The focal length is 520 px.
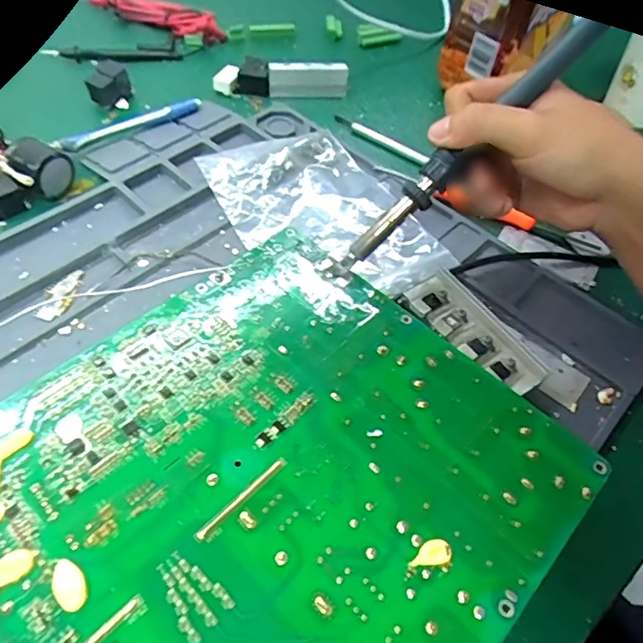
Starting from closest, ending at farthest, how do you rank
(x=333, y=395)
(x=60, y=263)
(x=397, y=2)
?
(x=333, y=395)
(x=60, y=263)
(x=397, y=2)

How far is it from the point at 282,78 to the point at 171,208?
0.611ft

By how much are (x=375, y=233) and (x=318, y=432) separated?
120mm

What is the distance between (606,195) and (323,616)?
24.8 centimetres

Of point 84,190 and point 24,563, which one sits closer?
point 24,563

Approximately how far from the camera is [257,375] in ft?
0.857

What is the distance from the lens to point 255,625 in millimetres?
197

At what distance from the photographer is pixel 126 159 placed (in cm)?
39.5

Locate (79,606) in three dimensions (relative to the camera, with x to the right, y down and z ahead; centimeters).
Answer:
(-9.0, 10.6, 19.4)

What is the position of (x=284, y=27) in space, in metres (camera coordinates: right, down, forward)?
(-0.039, -0.312, 0.549)

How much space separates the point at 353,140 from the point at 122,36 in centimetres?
27.2

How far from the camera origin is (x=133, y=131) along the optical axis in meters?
0.420

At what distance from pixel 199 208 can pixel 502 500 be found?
10.81 inches

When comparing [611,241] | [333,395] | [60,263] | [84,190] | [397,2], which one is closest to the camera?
[333,395]

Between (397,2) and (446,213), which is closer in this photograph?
(446,213)

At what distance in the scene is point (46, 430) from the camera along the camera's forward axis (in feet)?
0.767

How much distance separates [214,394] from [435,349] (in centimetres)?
11.7

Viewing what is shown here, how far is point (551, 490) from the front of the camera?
0.239m

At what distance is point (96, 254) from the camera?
0.343m

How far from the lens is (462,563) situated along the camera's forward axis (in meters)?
0.216

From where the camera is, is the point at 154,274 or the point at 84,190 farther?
the point at 84,190

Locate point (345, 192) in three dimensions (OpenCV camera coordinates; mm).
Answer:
(18, -98, 397)

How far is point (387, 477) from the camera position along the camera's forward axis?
0.772 ft
